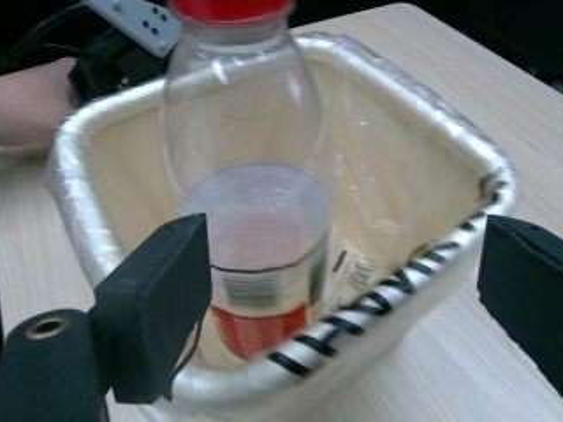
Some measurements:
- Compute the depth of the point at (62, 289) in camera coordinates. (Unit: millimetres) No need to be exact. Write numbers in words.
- two hundred eighty-seven millimetres
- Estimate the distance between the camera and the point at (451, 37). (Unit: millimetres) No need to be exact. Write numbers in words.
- five hundred ten millimetres
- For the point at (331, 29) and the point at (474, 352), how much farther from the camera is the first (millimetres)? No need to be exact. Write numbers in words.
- two hundred seventy-three millimetres
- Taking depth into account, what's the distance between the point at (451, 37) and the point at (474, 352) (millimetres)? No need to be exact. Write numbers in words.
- four hundred thirty-eight millimetres
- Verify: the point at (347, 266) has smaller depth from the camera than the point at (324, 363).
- nope
